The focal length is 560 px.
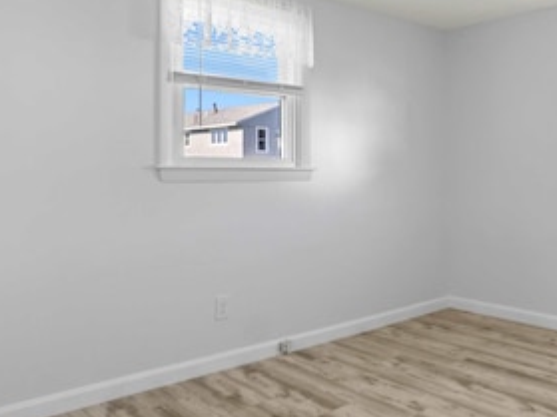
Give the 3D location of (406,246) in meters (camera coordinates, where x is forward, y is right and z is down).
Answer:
(4.43, 1.04, 0.30)

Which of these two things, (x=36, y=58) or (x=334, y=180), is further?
(x=334, y=180)

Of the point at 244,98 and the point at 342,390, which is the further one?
the point at 244,98

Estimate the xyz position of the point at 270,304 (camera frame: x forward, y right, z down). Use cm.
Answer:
(374, -1, 60)

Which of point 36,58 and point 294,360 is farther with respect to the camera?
point 294,360

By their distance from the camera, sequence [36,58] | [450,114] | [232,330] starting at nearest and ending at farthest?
1. [36,58]
2. [232,330]
3. [450,114]

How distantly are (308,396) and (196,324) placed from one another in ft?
2.68

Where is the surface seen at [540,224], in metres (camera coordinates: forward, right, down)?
(3.88, 1.94, 0.13)

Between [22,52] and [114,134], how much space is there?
54cm

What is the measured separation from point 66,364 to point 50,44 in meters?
1.55

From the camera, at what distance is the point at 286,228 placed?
3.79 metres

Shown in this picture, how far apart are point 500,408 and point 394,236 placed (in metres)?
1.88

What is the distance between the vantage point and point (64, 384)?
314cm

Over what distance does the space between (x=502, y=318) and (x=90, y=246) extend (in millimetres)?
2924

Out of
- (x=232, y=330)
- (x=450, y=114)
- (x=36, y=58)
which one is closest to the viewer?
(x=36, y=58)

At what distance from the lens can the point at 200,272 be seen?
3487mm

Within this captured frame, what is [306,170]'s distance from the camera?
383cm

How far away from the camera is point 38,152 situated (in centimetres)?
302

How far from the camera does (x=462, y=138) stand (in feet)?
14.7

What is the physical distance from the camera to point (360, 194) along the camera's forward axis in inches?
163

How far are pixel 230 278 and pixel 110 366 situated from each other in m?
0.76

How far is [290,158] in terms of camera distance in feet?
12.7

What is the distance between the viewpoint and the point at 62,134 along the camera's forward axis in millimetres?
3078
